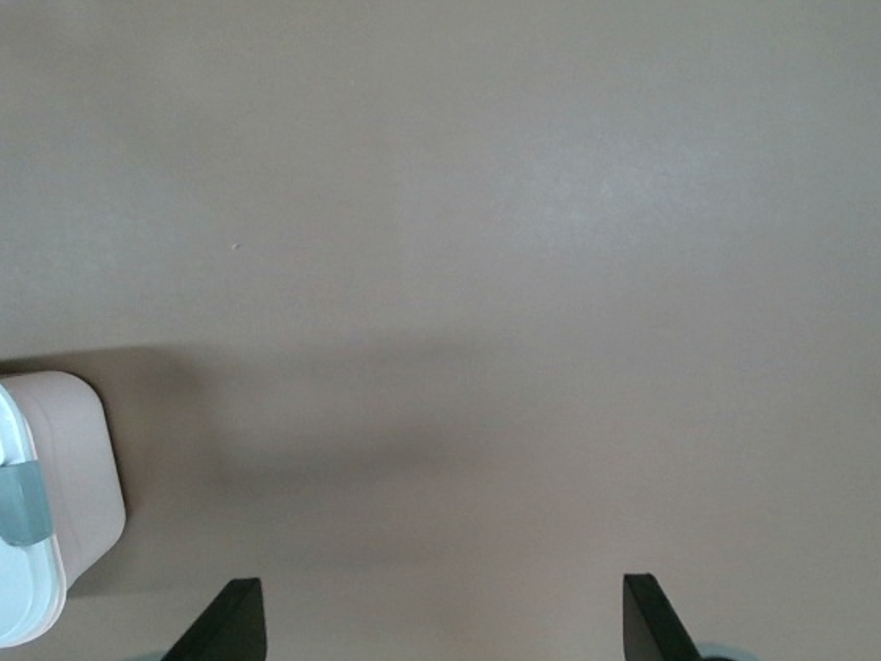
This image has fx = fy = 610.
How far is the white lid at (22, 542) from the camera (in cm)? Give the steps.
Actual size ≈ 18.8 cm
Opposite edges: (22, 417), (22, 642)
Apparent size = 642 − 417 = 225 px
Distance from the camera = focal length × actual size / apparent size = 610 × 18.8 / 225 = 51.0 cm
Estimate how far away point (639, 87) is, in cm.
54.2
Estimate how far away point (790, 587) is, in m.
0.627
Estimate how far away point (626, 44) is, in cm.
53.6
